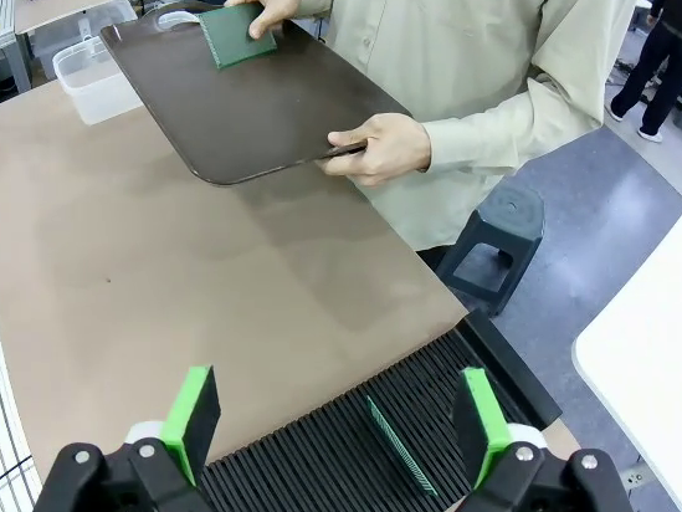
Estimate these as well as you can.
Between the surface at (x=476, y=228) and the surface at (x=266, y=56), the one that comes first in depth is the surface at (x=266, y=56).
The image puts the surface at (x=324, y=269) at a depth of 61.9cm.
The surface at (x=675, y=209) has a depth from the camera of 225.1cm.
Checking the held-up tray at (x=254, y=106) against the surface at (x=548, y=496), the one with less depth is the surface at (x=548, y=496).
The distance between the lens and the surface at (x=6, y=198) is 61.7cm.
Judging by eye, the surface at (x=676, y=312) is 65.1cm from the camera.
